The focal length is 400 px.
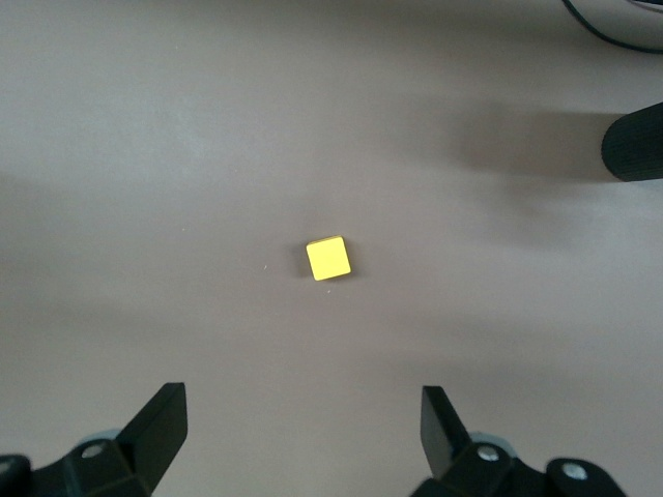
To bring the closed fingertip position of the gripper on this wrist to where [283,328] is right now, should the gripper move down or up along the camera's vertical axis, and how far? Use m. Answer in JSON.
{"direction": "down", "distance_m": 0.057}

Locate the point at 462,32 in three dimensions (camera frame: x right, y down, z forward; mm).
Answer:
(179, -303, 553)

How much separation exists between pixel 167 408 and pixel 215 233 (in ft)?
1.551

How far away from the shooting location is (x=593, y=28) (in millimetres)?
548

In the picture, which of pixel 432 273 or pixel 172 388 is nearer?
pixel 172 388

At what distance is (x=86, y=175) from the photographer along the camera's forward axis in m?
0.578

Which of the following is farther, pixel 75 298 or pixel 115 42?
pixel 75 298

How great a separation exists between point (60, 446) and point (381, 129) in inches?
27.11

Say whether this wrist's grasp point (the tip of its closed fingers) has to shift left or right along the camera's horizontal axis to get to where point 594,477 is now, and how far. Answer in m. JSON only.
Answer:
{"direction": "right", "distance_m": 0.072}

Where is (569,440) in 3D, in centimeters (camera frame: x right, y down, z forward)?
(36.1, 29.3, 61.0)

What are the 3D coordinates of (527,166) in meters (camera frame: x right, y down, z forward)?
(0.277, -0.120, 0.570)

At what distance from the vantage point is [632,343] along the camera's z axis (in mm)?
594

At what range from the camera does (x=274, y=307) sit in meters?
0.594

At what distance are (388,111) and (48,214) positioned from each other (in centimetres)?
51.9

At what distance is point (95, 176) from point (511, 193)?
23.67 inches

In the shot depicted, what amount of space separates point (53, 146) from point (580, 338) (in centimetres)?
82.4

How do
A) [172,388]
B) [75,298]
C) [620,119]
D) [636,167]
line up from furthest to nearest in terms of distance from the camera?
[75,298] > [620,119] > [636,167] > [172,388]

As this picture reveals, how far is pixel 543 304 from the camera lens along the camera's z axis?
0.589 metres

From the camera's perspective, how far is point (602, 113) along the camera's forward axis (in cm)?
56.2

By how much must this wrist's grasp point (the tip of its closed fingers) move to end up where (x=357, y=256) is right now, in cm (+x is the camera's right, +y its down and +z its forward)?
(4.5, -5.1, 42.2)

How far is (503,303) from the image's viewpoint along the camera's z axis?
1.935 ft

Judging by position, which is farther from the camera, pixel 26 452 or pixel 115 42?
pixel 26 452

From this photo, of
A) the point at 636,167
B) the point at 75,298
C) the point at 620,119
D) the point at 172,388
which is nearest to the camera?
the point at 172,388

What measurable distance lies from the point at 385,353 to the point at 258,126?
0.380 metres

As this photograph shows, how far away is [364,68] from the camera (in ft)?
1.835

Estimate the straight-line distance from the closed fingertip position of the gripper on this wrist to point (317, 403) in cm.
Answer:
47.7

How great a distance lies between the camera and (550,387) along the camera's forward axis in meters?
0.602
